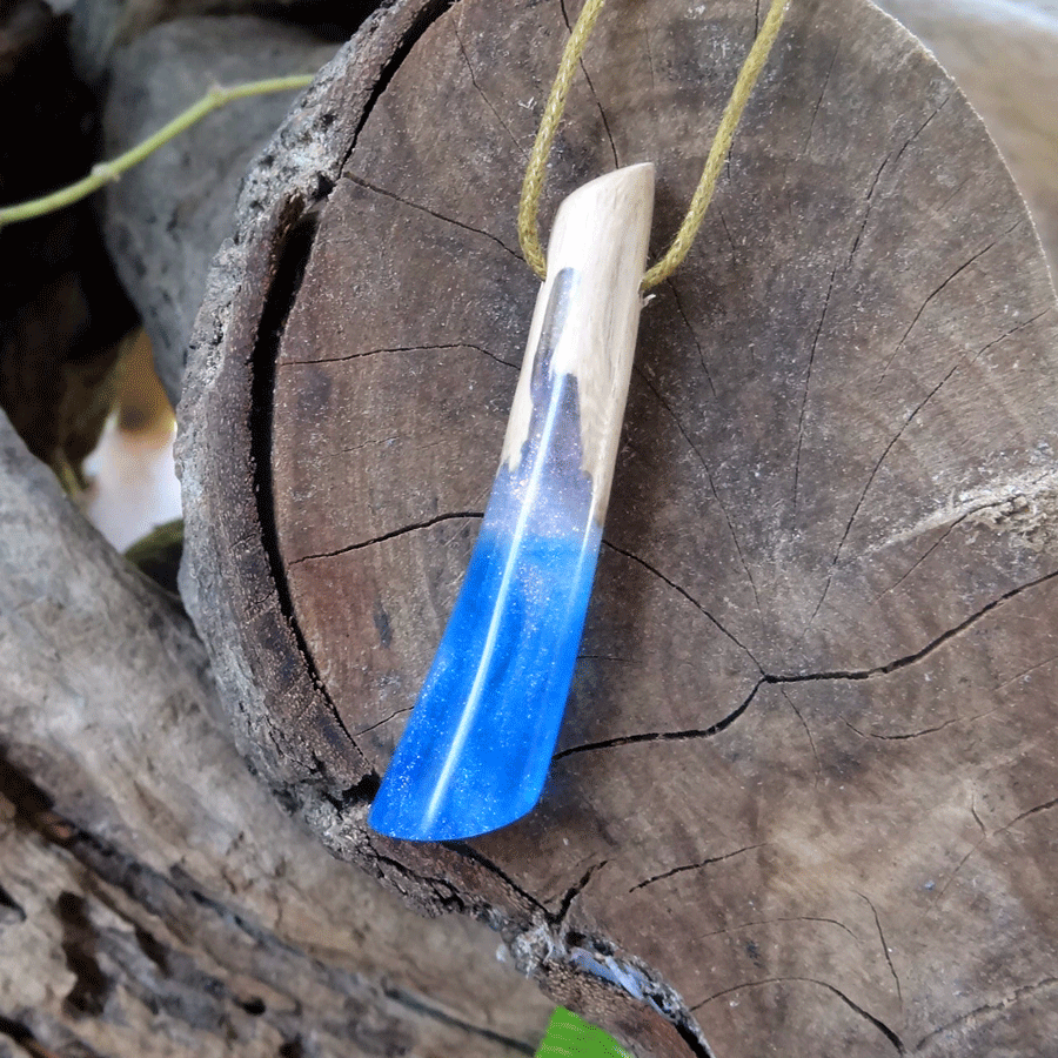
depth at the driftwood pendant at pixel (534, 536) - 4 in.
